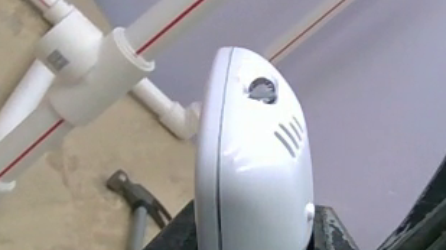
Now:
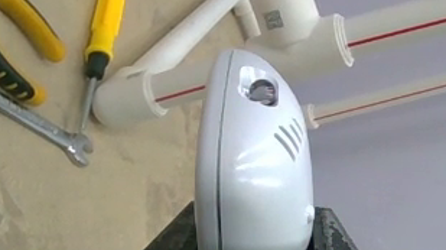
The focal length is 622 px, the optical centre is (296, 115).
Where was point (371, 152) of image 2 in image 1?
hidden
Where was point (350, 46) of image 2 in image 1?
[139, 53]
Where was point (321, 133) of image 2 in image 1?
hidden
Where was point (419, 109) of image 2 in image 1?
[297, 62]
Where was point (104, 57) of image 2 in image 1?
out of view
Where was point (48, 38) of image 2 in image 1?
out of view
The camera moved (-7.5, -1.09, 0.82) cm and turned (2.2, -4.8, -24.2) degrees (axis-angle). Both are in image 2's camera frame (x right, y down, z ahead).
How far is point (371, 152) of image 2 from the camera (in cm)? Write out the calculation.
Match in image 1: hidden, so can't triangulate
Estimated depth ≈ 87.1 cm
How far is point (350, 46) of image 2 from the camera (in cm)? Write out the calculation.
Match in image 1: (139, 53)
Lens distortion: small
With the camera's turn undone = (139, 53) rotated by (-2.2, 4.8, 24.2) degrees = (226, 30)
Parallax in x = 226 - 350 = -124 px
Pixels from centre = 226 - 296 = -70 px
Depth = (focal length · move right - pixels from centre · move ahead) / parallax = (622 · (-7.5) - (-70) · 0.82) / (-124) = (-4665 - (-57.4)) / (-124) = -4607.6 / (-124) = 37.2 cm
